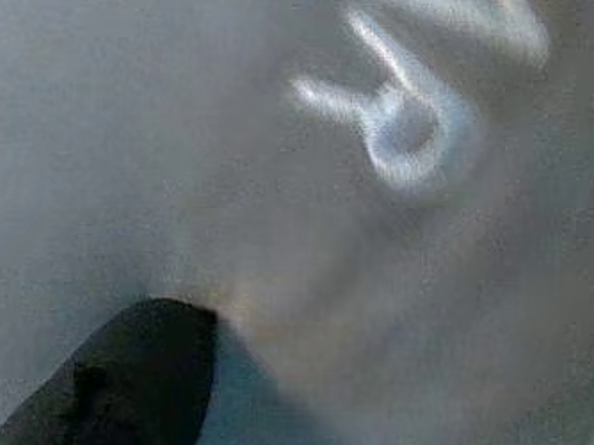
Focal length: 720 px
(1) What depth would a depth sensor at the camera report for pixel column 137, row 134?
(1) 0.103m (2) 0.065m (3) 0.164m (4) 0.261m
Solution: (1)
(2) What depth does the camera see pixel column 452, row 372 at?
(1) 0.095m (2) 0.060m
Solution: (1)
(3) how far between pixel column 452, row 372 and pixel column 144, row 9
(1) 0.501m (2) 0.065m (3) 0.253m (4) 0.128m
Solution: (2)
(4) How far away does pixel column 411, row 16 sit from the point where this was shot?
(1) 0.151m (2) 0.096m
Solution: (2)
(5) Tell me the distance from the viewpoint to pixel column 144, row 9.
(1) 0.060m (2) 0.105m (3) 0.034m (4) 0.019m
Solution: (2)
